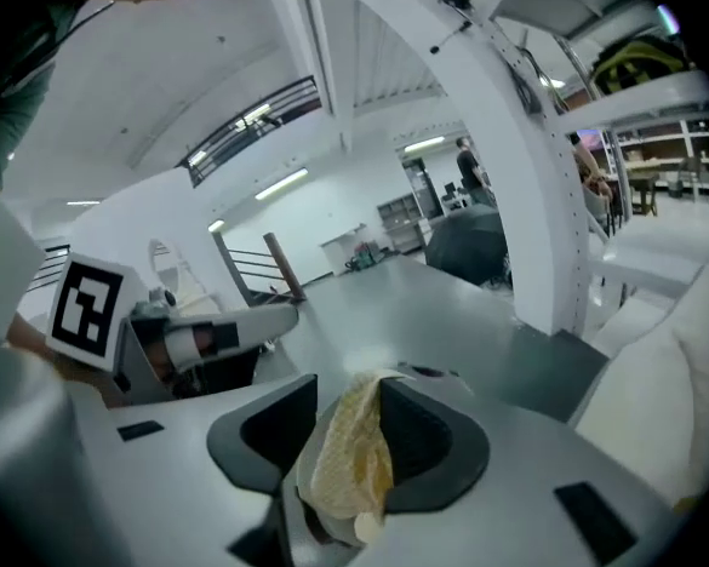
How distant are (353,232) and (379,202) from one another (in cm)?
95.2

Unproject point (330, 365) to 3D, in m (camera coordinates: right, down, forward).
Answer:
(-0.141, 0.484, 1.018)

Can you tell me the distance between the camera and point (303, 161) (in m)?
3.49

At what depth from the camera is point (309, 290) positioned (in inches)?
143.11

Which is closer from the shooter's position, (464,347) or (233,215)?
(464,347)

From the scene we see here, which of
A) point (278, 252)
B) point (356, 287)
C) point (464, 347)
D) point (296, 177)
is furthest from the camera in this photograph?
point (296, 177)

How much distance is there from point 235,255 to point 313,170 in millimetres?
2464

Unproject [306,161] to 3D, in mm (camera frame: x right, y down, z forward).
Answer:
(-1047, -2707, 3551)

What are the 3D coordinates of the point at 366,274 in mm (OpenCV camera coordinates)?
(190, -142, 2849)

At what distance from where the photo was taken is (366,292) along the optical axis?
2.03 meters

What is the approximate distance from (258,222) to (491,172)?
439.9 cm

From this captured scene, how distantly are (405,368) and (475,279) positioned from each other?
1.54 m

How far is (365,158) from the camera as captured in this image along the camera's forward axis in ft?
11.69

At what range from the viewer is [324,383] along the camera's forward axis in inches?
34.60

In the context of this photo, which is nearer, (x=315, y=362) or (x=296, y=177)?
(x=315, y=362)

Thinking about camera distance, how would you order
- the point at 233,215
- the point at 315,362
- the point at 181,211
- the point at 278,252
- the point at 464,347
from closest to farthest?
the point at 464,347 → the point at 315,362 → the point at 181,211 → the point at 278,252 → the point at 233,215

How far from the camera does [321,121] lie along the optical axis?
2366 millimetres

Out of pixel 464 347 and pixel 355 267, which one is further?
pixel 355 267

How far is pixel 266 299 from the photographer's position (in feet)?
9.33

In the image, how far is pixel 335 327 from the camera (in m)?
1.50

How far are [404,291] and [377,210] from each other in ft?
9.14

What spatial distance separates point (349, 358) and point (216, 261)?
145.3cm

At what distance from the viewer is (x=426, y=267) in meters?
1.97
